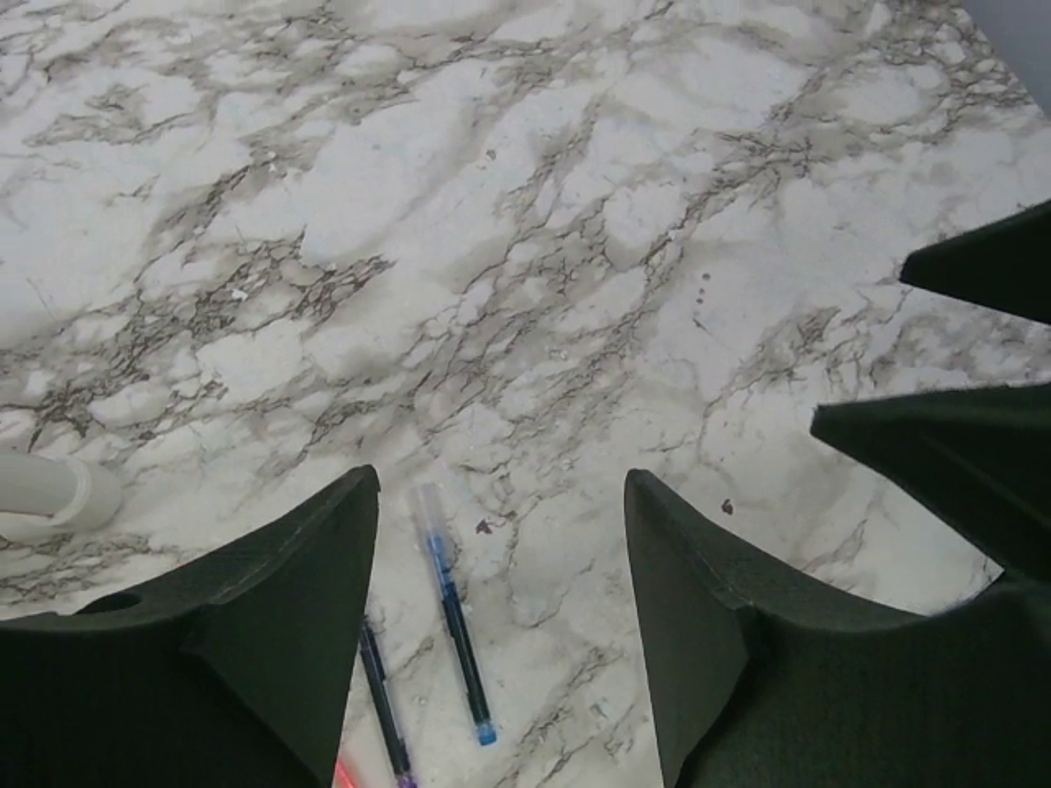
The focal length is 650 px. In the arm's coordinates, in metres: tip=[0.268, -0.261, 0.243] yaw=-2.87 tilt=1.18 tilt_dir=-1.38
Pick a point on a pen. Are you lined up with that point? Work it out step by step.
Pen: pixel (429, 504)
Going straight down, the gripper lands at: (442, 550)
Offset right in the image ≈ -0.009 m
Offset up in the image ≈ 0.025 m
Image right, in the arm's axes = (cos(yaw), sin(yaw)) = (cos(-2.87), sin(-2.87)) = (-0.963, -0.268)
Image up, in the arm's axes = (-sin(yaw), cos(yaw)) = (0.268, -0.963)
Move = offset right × image right + offset up × image up = -0.009 × (-0.963, -0.268) + 0.025 × (0.268, -0.963) = (0.015, -0.022) m
New position = tip + move = (0.268, -0.261) + (0.015, -0.022) = (0.283, -0.283) m
Distance to move = √(0.015² + (-0.022)²) = 0.027 m
Lined up (within 0.02 m)? 0.027 ≥ 0.02, so no
